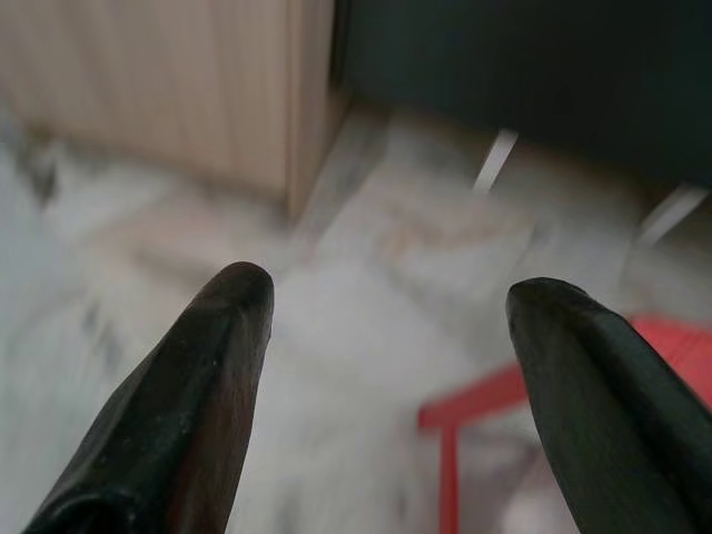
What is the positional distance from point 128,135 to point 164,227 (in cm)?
17.7

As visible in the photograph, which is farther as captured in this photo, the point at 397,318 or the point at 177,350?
the point at 397,318

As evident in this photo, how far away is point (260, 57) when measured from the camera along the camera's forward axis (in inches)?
24.28

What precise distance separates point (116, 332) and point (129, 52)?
442mm

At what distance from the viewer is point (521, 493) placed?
0.71m

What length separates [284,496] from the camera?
659mm

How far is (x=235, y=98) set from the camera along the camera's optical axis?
689mm

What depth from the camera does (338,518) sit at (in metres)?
0.66

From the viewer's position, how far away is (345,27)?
728 millimetres

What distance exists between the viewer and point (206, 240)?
2.835 ft

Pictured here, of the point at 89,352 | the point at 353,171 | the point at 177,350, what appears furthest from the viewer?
the point at 353,171

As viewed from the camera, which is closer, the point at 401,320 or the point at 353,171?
the point at 401,320

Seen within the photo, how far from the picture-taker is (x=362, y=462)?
2.295 feet

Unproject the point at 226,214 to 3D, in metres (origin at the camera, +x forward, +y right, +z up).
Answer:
(0.902, -0.264, 0.106)

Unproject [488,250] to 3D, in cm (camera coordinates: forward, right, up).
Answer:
(94.1, 27.1, 3.4)

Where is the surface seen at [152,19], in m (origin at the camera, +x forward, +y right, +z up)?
(0.611, -0.280, 0.338)

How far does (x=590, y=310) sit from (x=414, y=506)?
697mm

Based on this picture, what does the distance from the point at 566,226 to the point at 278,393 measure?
0.72m

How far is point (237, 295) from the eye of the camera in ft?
0.28

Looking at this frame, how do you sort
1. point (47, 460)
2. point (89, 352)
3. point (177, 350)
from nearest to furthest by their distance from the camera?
point (177, 350) < point (47, 460) < point (89, 352)

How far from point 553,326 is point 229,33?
644 mm

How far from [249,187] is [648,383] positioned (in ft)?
2.79
